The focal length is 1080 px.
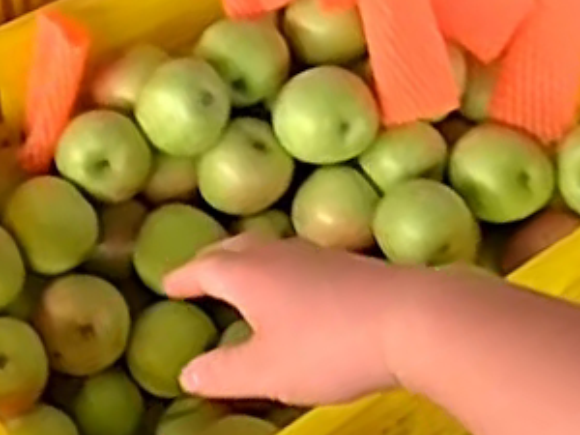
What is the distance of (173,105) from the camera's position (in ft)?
2.439

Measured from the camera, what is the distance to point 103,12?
0.803 m

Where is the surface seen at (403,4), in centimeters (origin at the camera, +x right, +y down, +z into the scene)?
(7.5, -14.4, 73.8)

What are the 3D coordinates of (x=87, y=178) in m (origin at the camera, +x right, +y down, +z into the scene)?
(-0.143, -0.027, 0.753)

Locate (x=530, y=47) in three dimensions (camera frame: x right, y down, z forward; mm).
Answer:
(169, -122, 791)

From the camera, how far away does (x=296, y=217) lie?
0.798 meters

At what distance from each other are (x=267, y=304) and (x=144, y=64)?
364 millimetres

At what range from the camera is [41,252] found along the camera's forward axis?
0.742 meters

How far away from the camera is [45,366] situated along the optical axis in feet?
2.355

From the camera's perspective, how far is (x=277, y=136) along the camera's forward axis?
772 mm

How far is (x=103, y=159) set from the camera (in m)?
0.750

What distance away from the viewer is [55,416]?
29.10 inches

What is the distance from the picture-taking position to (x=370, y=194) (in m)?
0.786

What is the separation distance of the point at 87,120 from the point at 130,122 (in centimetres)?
3.0
